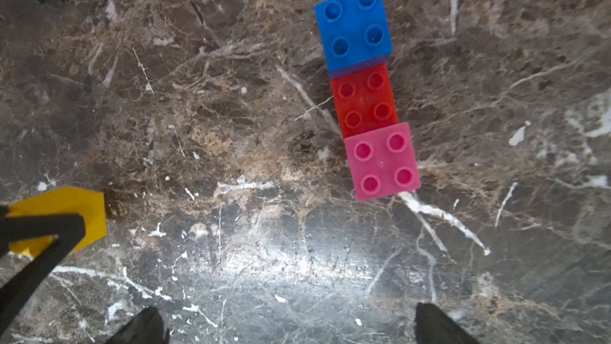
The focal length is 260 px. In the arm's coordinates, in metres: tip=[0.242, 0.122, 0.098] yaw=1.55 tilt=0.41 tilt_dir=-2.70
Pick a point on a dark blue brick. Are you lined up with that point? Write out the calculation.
Dark blue brick: pixel (351, 17)
Going straight down, the gripper lands at: (315, 234)
Offset right in the picture ≈ 0.020 m
Offset up in the picture ≈ 0.118 m
Picture right, in the arm's axes = (cos(yaw), sin(yaw)) = (cos(1.55), sin(1.55)) = (0.021, 1.000)
Picture up, in the arm's axes = (-sin(yaw), cos(yaw)) = (-1.000, 0.021)
Move = offset right · picture right + offset up · picture up = 0.020 · (0.021, 1.000) + 0.118 · (-1.000, 0.021) = (-0.118, 0.022) m
Goal = tip + move = (0.242, 0.122) + (-0.118, 0.022) = (0.124, 0.144) m
Distance to move = √((-0.118)² + 0.022²) = 0.120 m
Lined up (within 0.02 m)? 0.120 ≥ 0.02, so no
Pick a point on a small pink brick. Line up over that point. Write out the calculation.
Small pink brick: pixel (380, 150)
Going straight down, the gripper lands at: (315, 234)
Offset right in the picture ≈ 0.036 m
Offset up in the picture ≈ 0.057 m
Picture right, in the arm's axes = (cos(yaw), sin(yaw)) = (cos(1.55), sin(1.55)) = (0.021, 1.000)
Picture up, in the arm's axes = (-sin(yaw), cos(yaw)) = (-1.000, 0.021)
Move = offset right · picture right + offset up · picture up = 0.036 · (0.021, 1.000) + 0.057 · (-1.000, 0.021) = (-0.056, 0.037) m
Goal = tip + move = (0.242, 0.122) + (-0.056, 0.037) = (0.186, 0.159) m
Distance to move = √((-0.056)² + 0.037²) = 0.067 m
Lined up to begin with (within 0.02 m)? 0.067 ≥ 0.02, so no
